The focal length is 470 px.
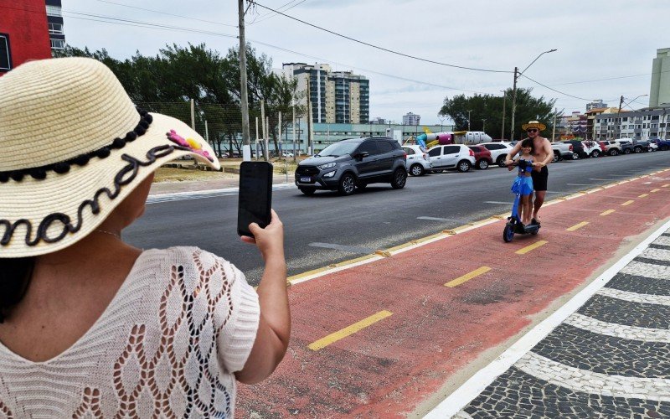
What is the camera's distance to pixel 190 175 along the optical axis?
74.5ft

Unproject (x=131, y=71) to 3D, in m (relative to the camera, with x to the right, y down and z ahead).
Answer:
(-18.42, -12.49, 42.59)

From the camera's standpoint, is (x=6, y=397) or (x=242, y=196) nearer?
(x=6, y=397)

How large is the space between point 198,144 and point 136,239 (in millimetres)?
7237

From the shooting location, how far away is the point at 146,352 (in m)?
1.00

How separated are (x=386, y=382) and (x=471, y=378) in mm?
567

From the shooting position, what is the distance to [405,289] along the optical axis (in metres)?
4.90

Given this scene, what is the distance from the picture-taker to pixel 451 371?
3.22 metres

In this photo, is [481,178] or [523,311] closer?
[523,311]

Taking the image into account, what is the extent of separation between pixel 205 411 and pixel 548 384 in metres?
2.62

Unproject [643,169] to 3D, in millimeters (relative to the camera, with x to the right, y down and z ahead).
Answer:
(15655, -2018, 23828)

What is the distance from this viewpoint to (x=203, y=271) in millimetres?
1066

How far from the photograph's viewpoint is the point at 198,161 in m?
1.33

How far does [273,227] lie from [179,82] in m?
44.5

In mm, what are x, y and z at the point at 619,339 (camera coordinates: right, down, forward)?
(2217, 1015, 3662)

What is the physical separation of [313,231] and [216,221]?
250 cm

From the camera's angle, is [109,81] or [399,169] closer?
[109,81]

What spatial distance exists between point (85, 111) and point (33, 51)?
22.6 meters

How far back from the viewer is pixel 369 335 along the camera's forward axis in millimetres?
3775

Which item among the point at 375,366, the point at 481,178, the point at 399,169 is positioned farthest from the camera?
the point at 481,178

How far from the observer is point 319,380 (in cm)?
310

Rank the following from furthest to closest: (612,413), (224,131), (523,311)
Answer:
(224,131), (523,311), (612,413)

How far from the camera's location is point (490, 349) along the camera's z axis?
3.54 metres
